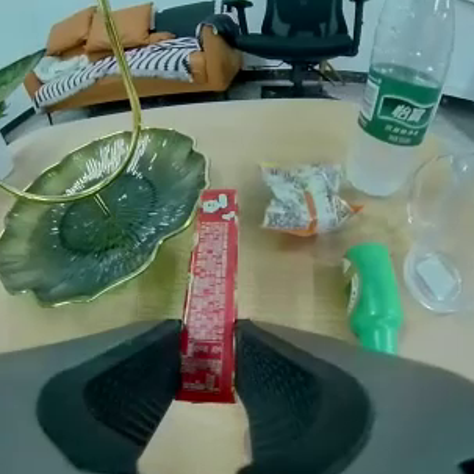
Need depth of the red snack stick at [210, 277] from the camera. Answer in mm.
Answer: 119 millimetres.
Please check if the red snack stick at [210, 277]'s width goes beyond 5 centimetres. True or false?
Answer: False.
